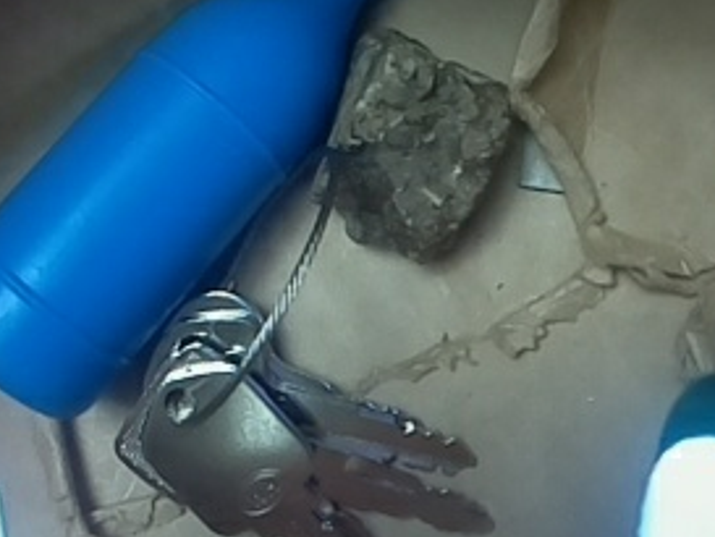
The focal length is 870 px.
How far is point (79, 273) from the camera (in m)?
0.132
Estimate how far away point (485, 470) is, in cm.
14.4
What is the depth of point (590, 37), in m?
0.153
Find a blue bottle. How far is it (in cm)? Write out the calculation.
Position in the image: (142, 197)
Edges: (129, 63), (272, 193)
Size in pixels = √((272 − 129)² + (193 − 63)²) = 193 px
Physical size ≈ 3.2 cm
Depth = focal length × physical size / size in pixels = 870 × 3.2 / 193 = 14.4 cm
